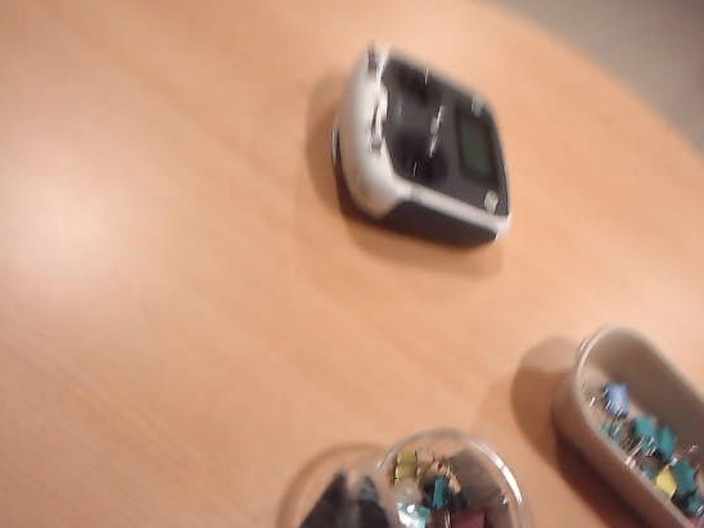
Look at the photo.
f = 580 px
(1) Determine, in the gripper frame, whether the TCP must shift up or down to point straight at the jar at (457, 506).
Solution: Down
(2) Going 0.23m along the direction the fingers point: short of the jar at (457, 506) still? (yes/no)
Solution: No
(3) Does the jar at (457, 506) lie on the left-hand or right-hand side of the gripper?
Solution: Right
